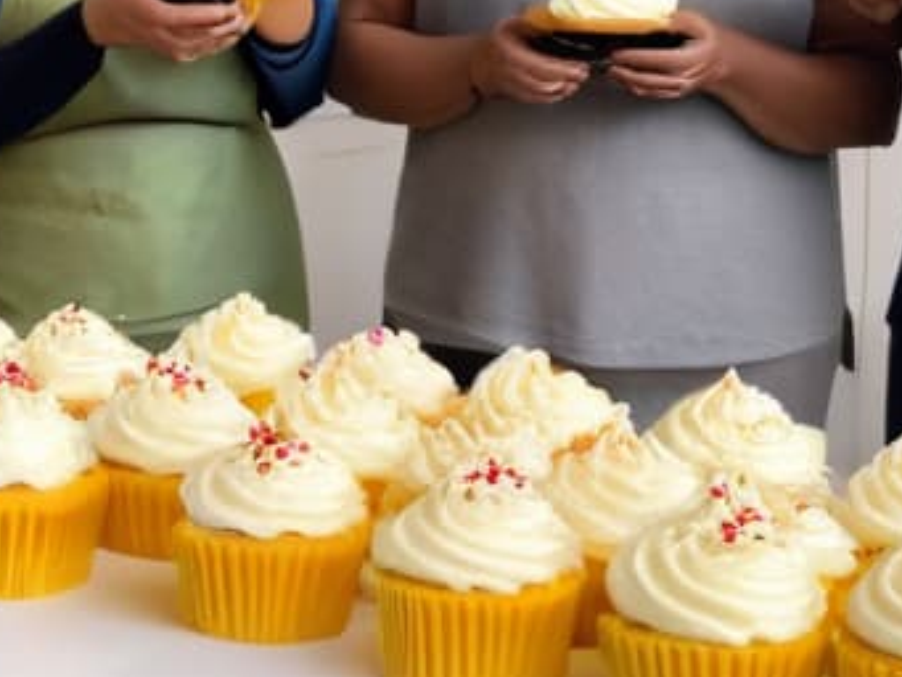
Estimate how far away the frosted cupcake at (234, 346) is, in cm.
197.2
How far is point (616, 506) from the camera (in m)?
1.660
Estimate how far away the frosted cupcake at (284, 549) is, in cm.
162.6
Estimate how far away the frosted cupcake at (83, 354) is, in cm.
195.7
